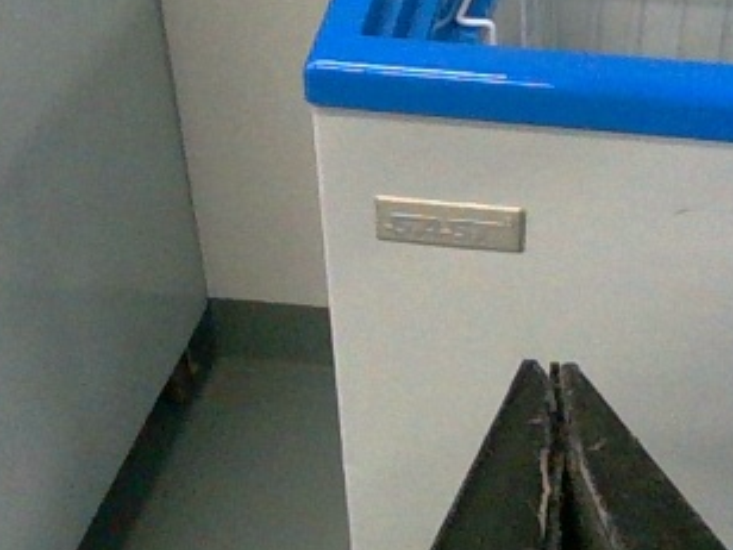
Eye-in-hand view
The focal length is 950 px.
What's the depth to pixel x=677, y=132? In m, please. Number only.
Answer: 0.390
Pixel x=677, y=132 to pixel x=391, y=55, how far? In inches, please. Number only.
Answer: 5.1
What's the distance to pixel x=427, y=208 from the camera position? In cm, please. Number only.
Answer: 45.1
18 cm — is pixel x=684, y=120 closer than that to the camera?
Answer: No
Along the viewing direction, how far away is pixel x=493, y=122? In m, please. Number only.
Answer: 0.415
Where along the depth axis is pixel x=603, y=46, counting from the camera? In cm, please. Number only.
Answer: 92.5
